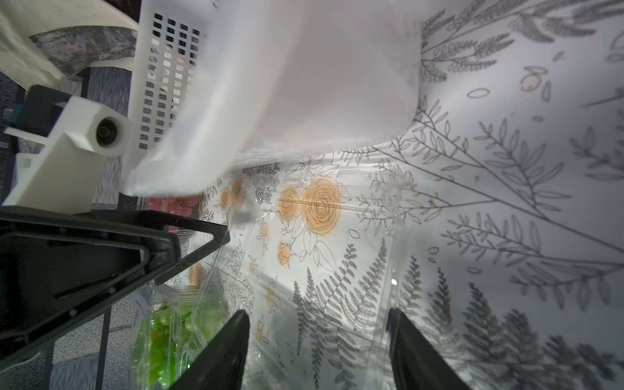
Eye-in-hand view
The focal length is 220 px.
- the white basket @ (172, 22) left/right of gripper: Left
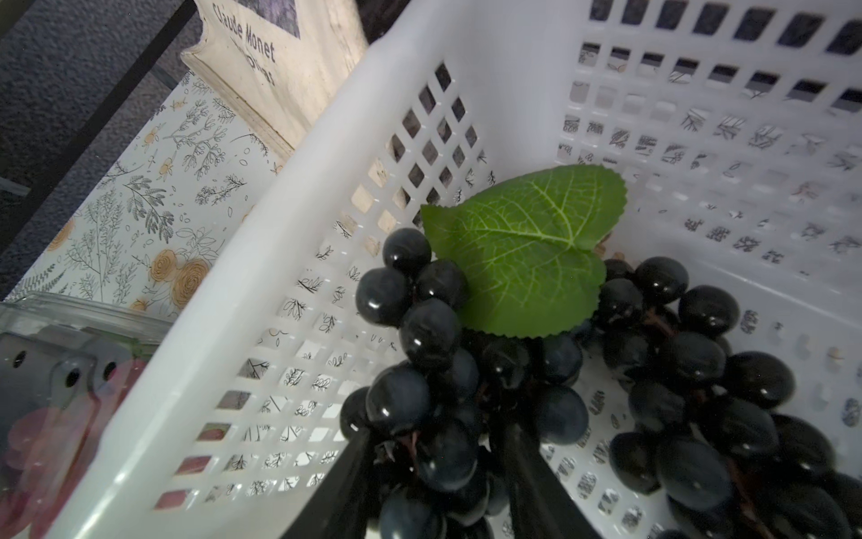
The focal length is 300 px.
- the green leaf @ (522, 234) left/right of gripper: Right
